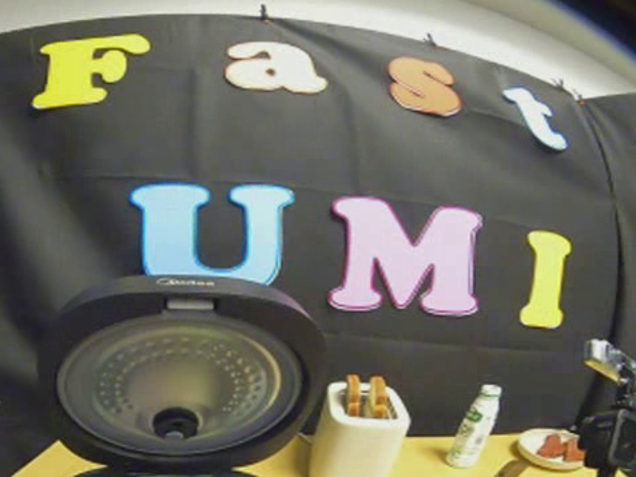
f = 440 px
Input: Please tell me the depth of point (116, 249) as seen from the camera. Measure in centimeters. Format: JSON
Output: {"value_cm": 84.5}
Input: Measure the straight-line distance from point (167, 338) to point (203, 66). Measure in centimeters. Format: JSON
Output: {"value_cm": 85.7}
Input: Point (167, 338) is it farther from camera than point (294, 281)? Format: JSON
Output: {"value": false}
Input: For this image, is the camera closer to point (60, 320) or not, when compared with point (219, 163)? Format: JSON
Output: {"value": true}
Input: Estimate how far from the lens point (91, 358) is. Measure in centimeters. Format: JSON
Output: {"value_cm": 28.6}
